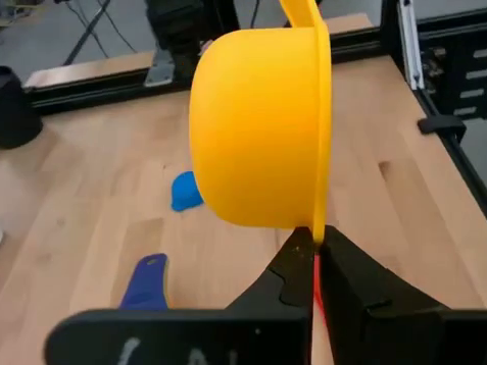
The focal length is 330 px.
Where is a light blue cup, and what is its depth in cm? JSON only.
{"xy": [187, 191], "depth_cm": 41.9}
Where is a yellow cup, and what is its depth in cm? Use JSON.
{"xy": [260, 133], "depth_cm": 9.2}
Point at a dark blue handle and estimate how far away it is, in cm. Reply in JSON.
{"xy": [144, 282], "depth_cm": 30.1}
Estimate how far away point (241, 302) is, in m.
0.061
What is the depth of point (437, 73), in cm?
62.9
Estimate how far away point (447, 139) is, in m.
0.440
